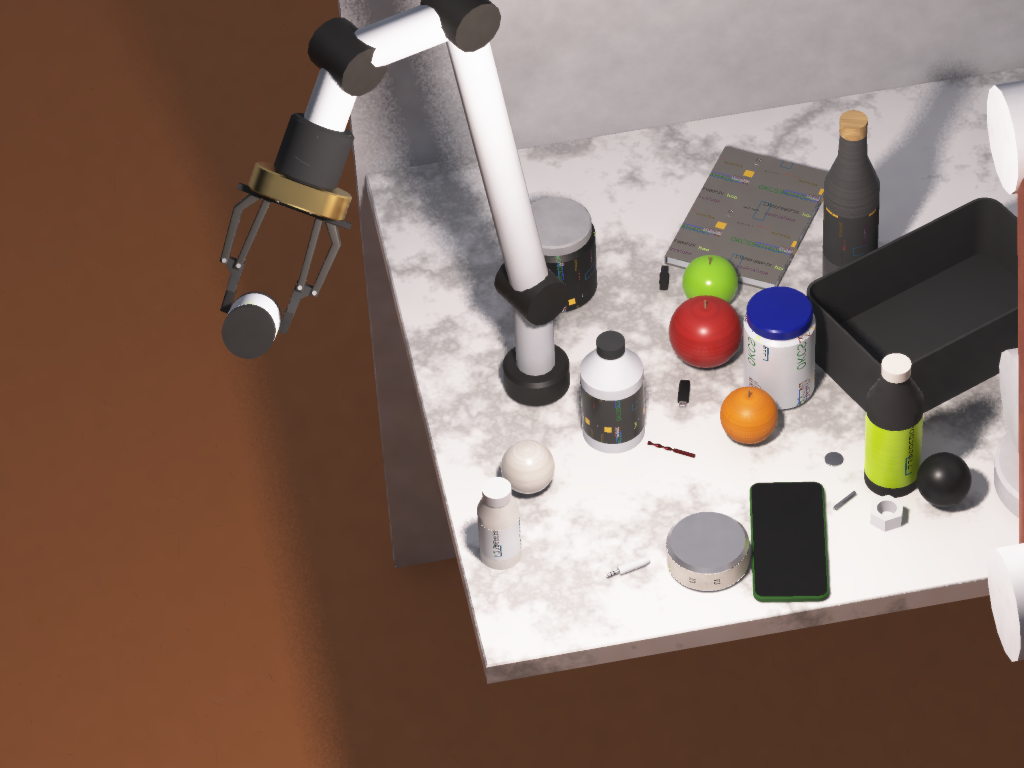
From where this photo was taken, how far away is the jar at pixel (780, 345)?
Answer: 408cm
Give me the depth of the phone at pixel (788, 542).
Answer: 402cm
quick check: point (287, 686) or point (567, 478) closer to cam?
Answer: Point (567, 478)
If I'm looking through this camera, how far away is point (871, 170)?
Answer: 417cm
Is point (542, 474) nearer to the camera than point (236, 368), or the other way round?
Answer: Point (542, 474)
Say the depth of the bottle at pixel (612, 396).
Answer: 406cm
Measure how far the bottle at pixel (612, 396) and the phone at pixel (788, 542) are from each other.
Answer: 24cm
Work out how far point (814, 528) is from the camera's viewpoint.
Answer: 403cm
